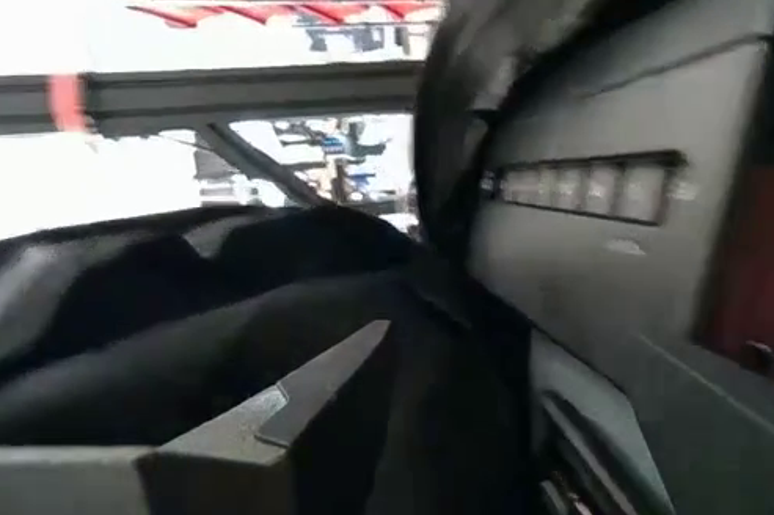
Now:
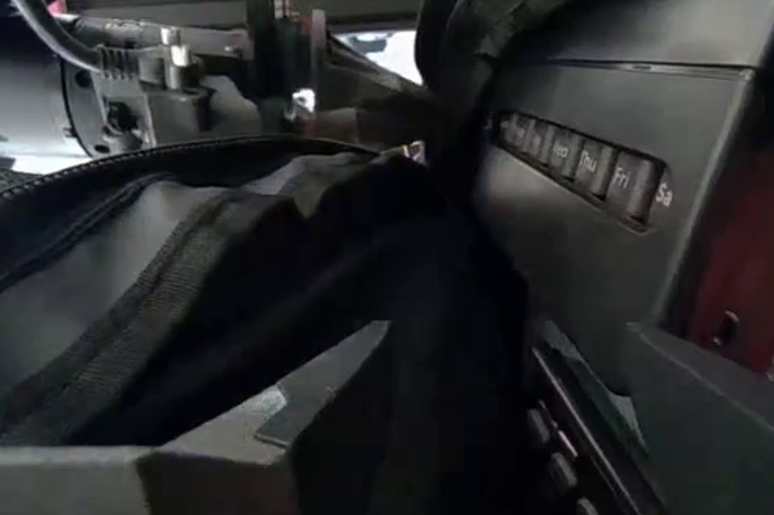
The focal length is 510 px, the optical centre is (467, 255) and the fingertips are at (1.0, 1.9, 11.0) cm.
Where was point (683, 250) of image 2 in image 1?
[707, 244]
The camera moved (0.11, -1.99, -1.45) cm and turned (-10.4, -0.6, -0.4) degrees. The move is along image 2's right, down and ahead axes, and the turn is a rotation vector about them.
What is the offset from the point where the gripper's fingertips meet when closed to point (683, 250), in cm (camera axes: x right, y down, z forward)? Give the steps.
In image 1: (707, 244)
Lens distortion: small
Corrected for the turn = (707, 244) rotated by (10.4, 0.6, 0.4) degrees = (719, 151)
Disparity in y = 151 - 250 = -99 px
Pixels from centre = 151 - 255 = -104 px
Depth = (focal length · move down - pixels from centre · move ahead) / disparity = (510 · (-1.99) - (-104) · (-1.45)) / (-99) = (-1014.9 - 150.8) / (-99) = -1165.7 / (-99) = 11.8 cm
Right of the camera = (x - centre x) · depth / focal length = (683 - 467) · 11.8 / 510 = 5.0 cm
Down from the camera = (y - centre y) · depth / focal length = (250 - 255) · 11.8 / 510 = -0.1 cm
Offset = (right, down, depth) - fingertips = (5.0, -0.1, 11.8) - (1.0, 1.9, 11.0) = (4.0, -2.0, 0.8) cm
Between the fingers? maybe
